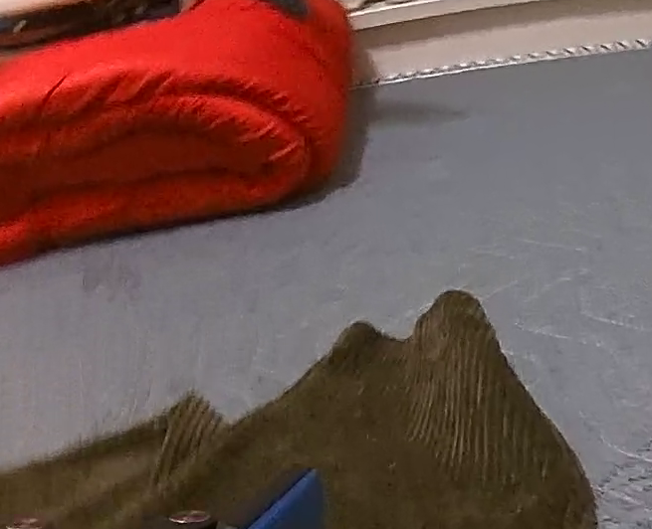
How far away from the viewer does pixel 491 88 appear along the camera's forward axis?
1.16 m

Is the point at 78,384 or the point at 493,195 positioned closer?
the point at 78,384

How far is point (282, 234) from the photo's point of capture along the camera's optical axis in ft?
2.77

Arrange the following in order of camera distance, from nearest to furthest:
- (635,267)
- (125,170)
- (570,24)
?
(635,267) < (125,170) < (570,24)

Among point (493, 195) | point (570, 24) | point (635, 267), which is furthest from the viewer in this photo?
point (570, 24)

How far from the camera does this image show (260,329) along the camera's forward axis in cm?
65.0

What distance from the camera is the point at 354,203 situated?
0.87m

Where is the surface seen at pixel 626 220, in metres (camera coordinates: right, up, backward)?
(0.271, 0.043, -0.641)

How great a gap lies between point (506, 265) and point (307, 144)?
1.166 ft

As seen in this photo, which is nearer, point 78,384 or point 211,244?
point 78,384

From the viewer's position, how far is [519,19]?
1266mm

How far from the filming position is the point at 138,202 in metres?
0.95

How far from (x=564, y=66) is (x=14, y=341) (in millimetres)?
957

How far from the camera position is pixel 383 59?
133.7 cm

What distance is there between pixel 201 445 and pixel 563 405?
228mm

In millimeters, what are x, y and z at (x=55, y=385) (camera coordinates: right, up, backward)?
(-259, -107, -668)

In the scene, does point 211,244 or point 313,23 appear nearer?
point 211,244

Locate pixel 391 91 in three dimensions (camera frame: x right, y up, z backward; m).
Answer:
(0.107, 0.300, -1.282)

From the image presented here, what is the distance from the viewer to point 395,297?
63.2 cm

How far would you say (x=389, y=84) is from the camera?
1330 millimetres

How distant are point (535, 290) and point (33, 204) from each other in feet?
2.37

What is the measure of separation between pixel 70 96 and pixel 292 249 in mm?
352

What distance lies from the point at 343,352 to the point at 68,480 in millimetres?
227
